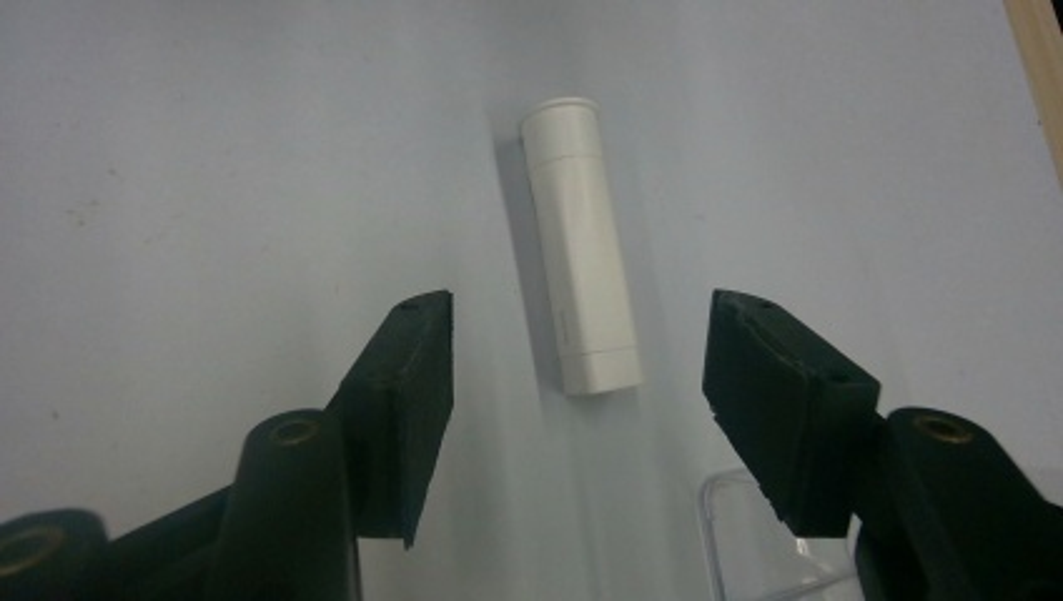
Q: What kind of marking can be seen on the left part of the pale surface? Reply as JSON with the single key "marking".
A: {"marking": "small brownish specks"}
Q: What's your best estimate of how long the smooth white cylindrical tube at pixel x=580, y=251 is (cm)? Use a full sentence.
A: The overall length of the smooth white cylindrical tube at pixel x=580, y=251 works out to 8.7 centimeters.
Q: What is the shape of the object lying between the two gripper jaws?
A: A long cylinder
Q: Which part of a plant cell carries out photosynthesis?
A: The chloroplast
Q: The smooth white cylindrical tube at pixel x=580, y=251 — how wide is it in reality (cm)? Use a full sentence.
A: The span of the smooth white cylindrical tube at pixel x=580, y=251 from edge to edge is 2.2 centimeters.
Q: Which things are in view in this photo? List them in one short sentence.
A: There is a white tube, part of a clear plastic container, a strip of light wood and two dark gripper jaws on or above a pale surface.
